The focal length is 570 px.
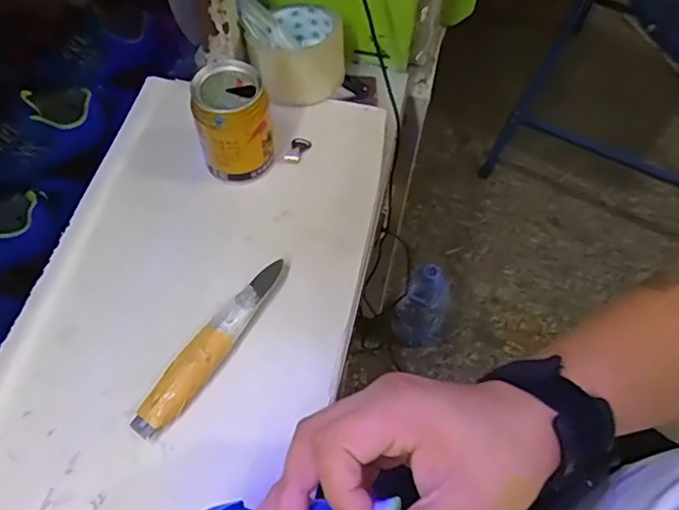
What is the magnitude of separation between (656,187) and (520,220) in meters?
0.350

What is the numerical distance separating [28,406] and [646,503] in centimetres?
42.3

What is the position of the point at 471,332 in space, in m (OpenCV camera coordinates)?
(0.287, 0.169, 1.268)

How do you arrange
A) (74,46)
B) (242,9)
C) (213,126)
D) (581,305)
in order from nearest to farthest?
(213,126), (242,9), (74,46), (581,305)

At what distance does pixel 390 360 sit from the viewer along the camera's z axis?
1.194 metres

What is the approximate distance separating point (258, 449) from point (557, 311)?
3.334 ft

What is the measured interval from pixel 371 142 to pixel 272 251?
159mm

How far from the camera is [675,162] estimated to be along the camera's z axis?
1.500 metres

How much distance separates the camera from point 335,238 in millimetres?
489

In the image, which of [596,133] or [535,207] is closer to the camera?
[535,207]

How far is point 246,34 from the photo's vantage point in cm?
54.0

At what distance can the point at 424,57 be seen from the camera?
66.0 centimetres

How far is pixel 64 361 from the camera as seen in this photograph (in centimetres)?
42.9

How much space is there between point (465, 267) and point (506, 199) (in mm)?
220

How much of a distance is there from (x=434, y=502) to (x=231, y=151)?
32.9 cm

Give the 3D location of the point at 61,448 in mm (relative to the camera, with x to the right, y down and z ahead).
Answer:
(-198, 138, 395)

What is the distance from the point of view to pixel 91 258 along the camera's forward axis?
1.541 ft

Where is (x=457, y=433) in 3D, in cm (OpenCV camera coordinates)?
(5.3, 8.1, 26.2)

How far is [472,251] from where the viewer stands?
1346 millimetres

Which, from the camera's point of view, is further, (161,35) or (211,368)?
(161,35)

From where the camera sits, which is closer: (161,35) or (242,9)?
(242,9)

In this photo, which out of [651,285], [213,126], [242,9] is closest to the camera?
[651,285]

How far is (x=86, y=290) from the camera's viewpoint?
0.457m
